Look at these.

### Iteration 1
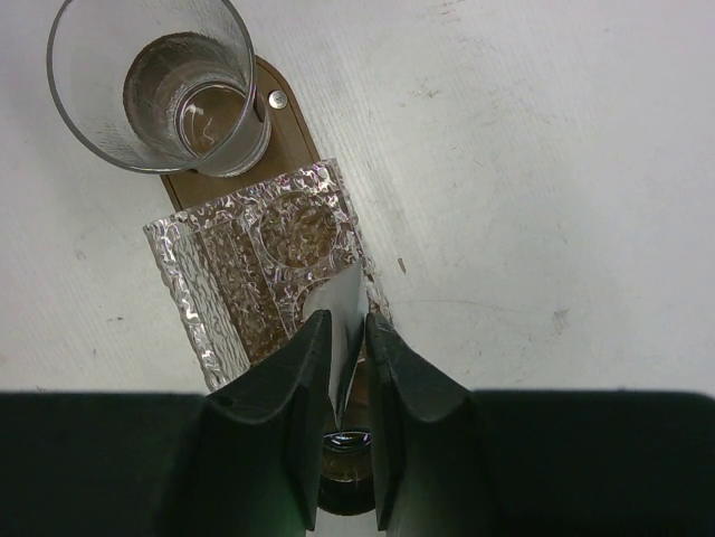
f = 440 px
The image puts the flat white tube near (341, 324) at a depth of 132 mm.
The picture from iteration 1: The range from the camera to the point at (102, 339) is 319 mm.
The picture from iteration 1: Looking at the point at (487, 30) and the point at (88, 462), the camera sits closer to the point at (88, 462).

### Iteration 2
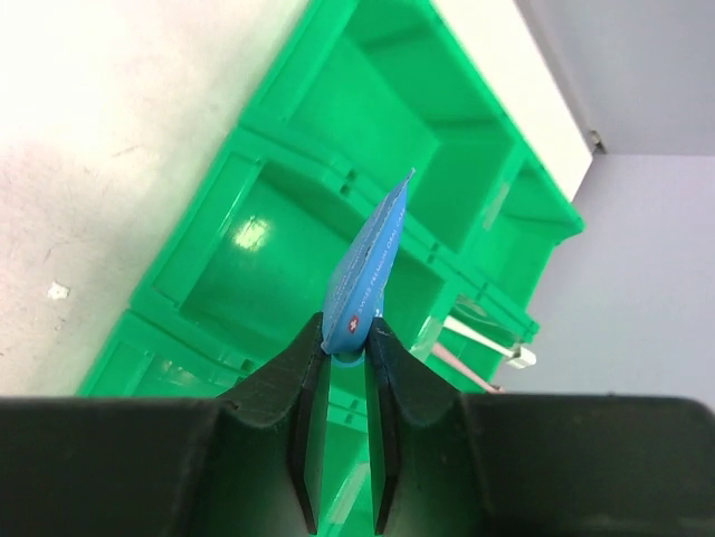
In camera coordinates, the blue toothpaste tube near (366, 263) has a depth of 116 mm.
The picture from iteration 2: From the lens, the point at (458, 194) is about 345 mm away.
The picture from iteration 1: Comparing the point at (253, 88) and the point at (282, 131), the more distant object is the point at (282, 131).
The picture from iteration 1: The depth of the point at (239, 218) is 210 mm.
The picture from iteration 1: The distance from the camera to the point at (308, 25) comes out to 304 mm.
